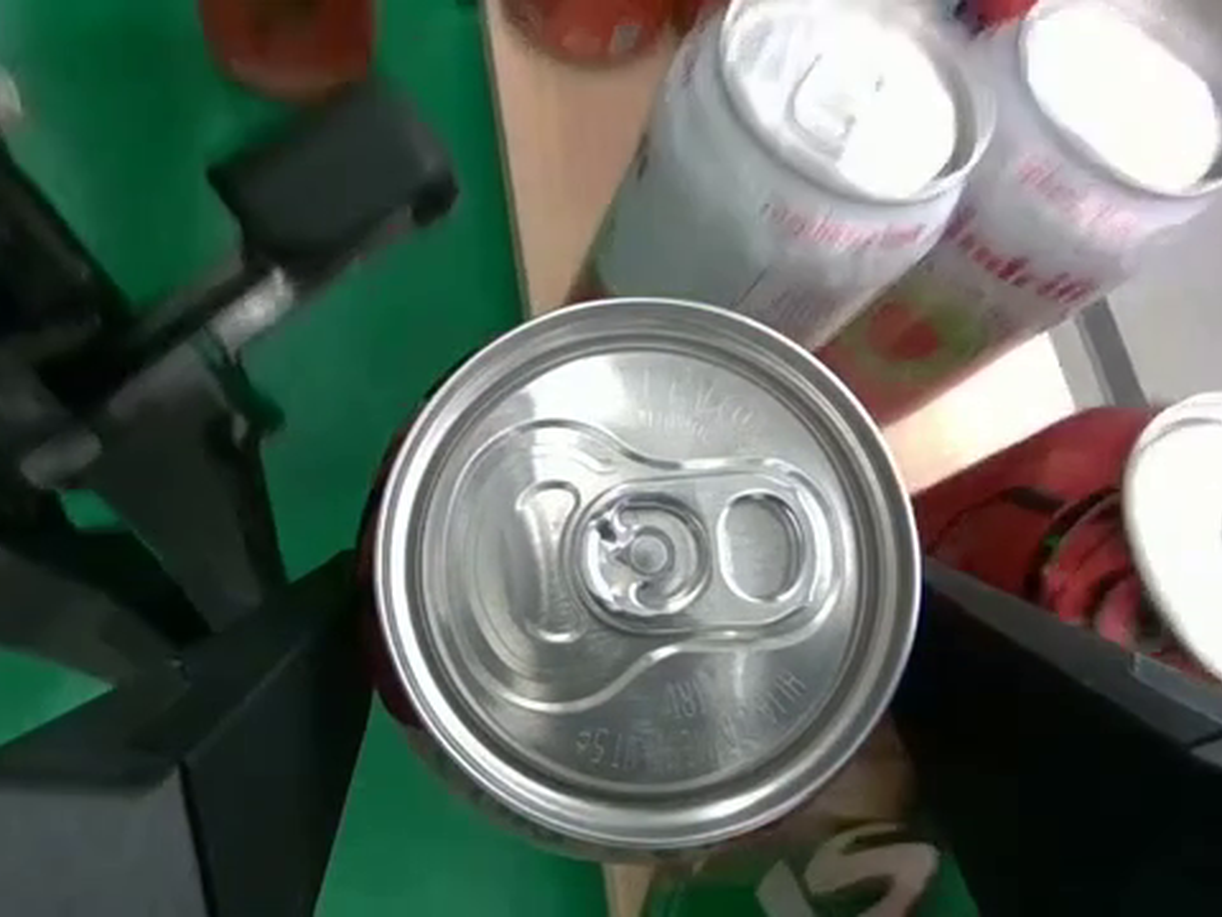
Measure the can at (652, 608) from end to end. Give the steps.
Physical size ≈ 5.3 cm
Endpoints: (597, 305), (696, 849)
Apparent size = √((696 - 597)² + (849 - 305)²) = 553 px
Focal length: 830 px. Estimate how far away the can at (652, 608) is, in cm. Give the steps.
Depth = focal length × physical size / apparent size = 830 × 5.3 / 553 = 8.0 cm
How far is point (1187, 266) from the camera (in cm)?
166.1
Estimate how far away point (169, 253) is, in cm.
28.4
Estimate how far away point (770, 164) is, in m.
0.145
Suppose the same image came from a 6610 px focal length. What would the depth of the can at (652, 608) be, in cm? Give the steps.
Depth = focal length × physical size / apparent size = 6610 × 5.3 / 553 = 63.4 cm
